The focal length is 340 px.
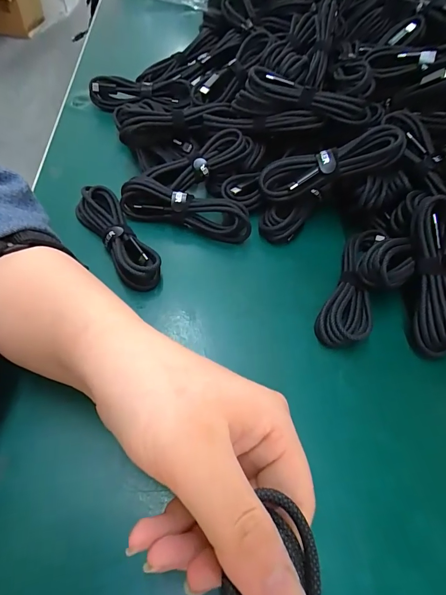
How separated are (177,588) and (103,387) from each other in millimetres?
150

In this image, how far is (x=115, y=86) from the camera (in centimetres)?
38.1

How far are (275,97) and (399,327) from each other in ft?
0.745

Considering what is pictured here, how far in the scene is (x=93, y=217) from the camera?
0.290m

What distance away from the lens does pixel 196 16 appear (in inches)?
23.66

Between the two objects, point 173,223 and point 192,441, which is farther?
point 173,223

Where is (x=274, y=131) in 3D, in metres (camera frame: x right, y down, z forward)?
(0.048, -0.156, 0.322)

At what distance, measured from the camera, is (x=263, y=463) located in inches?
5.27

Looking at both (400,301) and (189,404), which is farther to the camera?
(400,301)

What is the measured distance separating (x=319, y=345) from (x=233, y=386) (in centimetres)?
13.8

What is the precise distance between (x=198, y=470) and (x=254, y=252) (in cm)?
22.0

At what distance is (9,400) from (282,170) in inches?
10.38

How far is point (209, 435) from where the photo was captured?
4.57 inches

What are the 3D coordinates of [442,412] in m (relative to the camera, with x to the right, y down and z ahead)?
(0.158, 0.082, 0.247)

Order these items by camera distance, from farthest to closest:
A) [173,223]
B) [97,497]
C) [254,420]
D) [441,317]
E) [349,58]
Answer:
[349,58] → [173,223] → [441,317] → [97,497] → [254,420]

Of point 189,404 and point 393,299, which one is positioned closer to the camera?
point 189,404

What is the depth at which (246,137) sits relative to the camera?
1.065 ft

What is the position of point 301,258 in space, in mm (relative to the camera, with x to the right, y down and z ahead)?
(68, -33, 299)

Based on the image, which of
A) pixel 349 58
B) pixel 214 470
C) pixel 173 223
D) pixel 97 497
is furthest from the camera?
pixel 349 58

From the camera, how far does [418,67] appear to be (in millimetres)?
310

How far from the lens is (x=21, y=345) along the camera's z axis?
0.172 m

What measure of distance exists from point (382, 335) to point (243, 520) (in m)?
0.200

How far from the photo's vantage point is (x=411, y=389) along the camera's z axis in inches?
9.82
